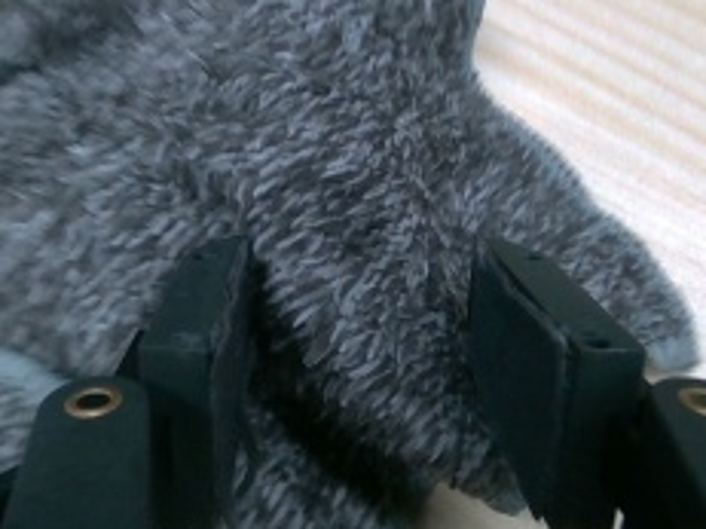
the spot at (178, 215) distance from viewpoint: 111 mm
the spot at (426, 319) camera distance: 100 mm
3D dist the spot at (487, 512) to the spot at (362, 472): 26 mm
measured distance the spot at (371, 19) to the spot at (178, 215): 53 mm
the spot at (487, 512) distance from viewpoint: 110 mm
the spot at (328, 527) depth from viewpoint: 93 mm
